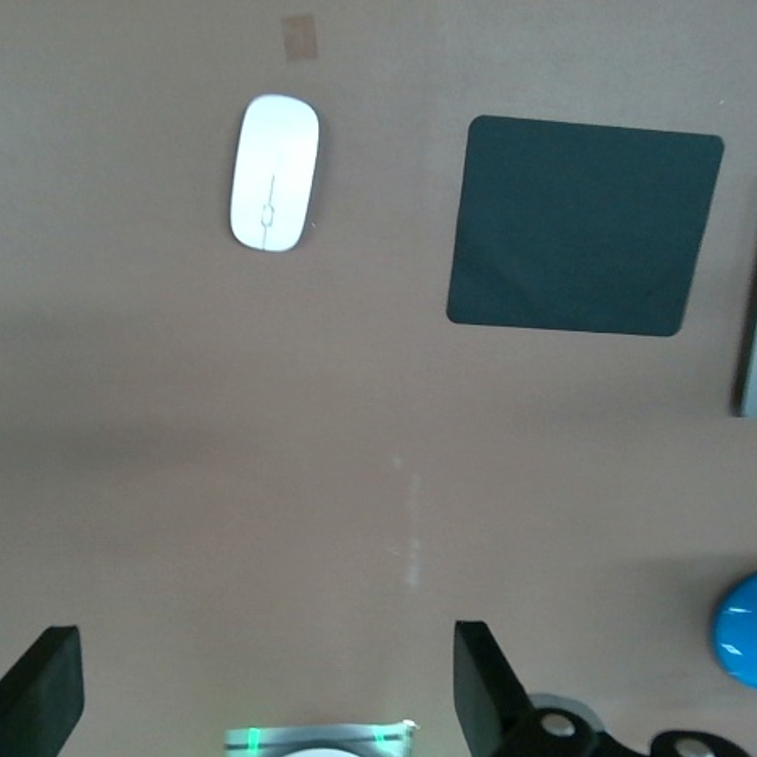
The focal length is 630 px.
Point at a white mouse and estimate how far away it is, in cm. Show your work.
Pixel: (278, 145)
Endpoints: (261, 248), (286, 96)
Apparent size = √((286 − 261)² + (248 − 96)²) = 154 px
True size ≈ 11.3 cm
Depth = focal length × true size ÷ apparent size = 630 × 11.3 ÷ 154 = 46.2 cm
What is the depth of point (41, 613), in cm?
59.6
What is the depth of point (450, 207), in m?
0.503
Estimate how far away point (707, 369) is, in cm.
55.7
